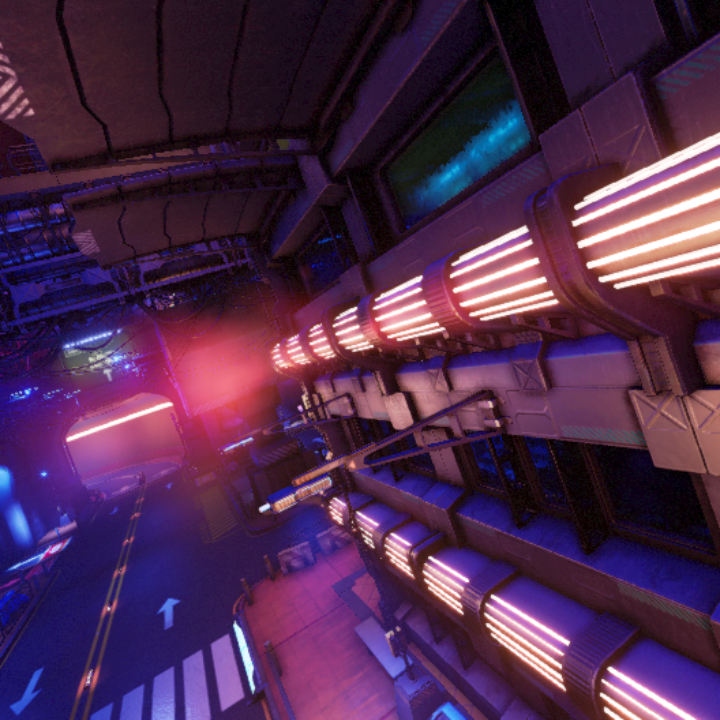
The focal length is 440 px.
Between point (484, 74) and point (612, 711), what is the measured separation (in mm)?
7141

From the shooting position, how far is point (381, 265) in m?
7.28

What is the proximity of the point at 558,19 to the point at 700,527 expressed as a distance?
210 inches

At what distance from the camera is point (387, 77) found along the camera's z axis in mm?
5517

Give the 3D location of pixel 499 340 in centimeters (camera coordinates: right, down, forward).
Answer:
(179, -27, 573)

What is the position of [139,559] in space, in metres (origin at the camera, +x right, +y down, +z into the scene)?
(-14.31, 12.86, 28.04)

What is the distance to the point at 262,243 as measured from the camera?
1169 centimetres

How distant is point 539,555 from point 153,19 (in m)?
7.97

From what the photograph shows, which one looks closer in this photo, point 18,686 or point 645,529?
point 645,529

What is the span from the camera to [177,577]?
23383 mm

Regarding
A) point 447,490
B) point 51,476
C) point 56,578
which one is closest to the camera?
point 447,490

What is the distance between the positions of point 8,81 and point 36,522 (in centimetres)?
5235

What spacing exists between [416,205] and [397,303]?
2.32 meters

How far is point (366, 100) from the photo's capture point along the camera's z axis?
6064 mm

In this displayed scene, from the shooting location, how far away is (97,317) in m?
50.9

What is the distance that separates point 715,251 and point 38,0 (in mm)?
5420

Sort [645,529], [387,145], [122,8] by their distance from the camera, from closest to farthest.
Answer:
[122,8], [645,529], [387,145]

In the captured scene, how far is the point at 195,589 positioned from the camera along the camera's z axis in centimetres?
2130

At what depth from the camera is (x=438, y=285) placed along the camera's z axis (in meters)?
4.64

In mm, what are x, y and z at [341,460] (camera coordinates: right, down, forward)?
(-226, 1142, 5072)

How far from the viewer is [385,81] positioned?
559cm

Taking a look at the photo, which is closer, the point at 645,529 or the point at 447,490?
the point at 645,529

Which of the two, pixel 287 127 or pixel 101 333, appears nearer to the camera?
pixel 287 127
